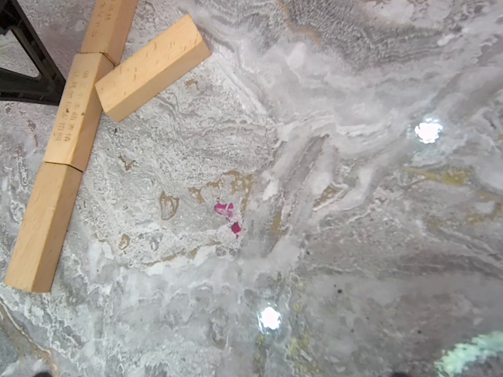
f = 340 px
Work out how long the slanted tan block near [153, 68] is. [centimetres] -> 7.5 centimetres end to end.
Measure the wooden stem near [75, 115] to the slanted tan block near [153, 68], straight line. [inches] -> Roughly 2.4 inches in a straight line.
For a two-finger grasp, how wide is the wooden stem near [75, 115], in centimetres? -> About 2.9 centimetres, judging by the image.
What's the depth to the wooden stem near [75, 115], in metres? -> Depth: 0.223 metres.
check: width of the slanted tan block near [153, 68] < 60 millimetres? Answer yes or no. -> yes
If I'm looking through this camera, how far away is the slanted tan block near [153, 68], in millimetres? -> 210 millimetres from the camera.
